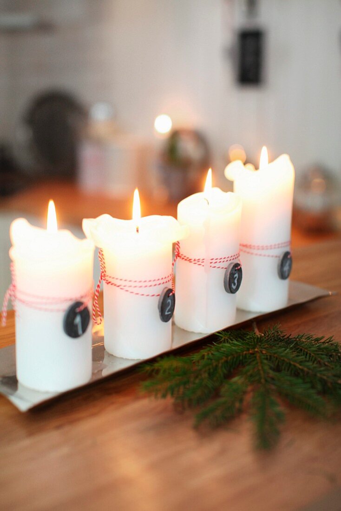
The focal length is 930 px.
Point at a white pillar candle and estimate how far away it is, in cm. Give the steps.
Location: (48, 305)
Edge pixels: (49, 207), (55, 391)
Size in pixels = √((55 - 49)² + (391 - 207)²) = 184 px
Physical size ≈ 13.7 cm
Depth = focal length · physical size / size in pixels = 930 · 13.7 / 184 = 69.2 cm
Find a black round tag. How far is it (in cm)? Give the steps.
Location: (76, 320)
Edge pixels: (72, 337), (80, 301)
Size in pixels = √((80 - 72)² + (337 - 301)²) = 37 px
Physical size ≈ 2.7 cm
Depth = focal length · physical size / size in pixels = 930 · 2.7 / 37 = 67.9 cm
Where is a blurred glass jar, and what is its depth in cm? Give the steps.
Location: (183, 163)
Edge pixels: (177, 200), (189, 129)
Size in pixels = √((189 - 177)² + (200 - 129)²) = 72 px
Physical size ≈ 15.3 cm
Depth = focal length · physical size / size in pixels = 930 · 15.3 / 72 = 197.6 cm
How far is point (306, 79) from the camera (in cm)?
171.8
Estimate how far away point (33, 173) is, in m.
2.317
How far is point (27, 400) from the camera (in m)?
0.689
